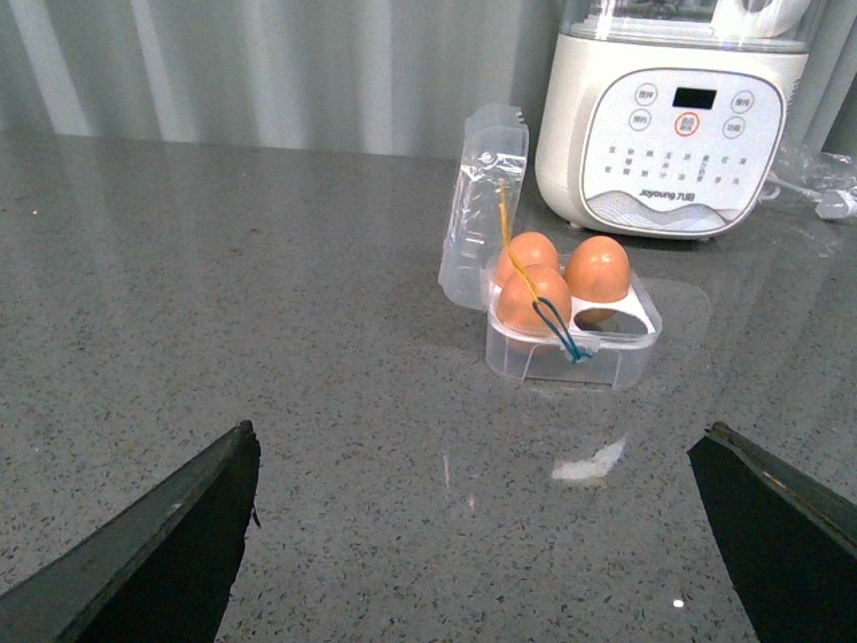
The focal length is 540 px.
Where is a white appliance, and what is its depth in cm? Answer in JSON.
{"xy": [671, 93], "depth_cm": 41.3}
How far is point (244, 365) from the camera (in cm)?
31.5
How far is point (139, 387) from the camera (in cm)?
29.4
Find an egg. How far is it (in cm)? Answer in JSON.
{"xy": [530, 247], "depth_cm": 32.9}
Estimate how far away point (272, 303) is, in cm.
37.8
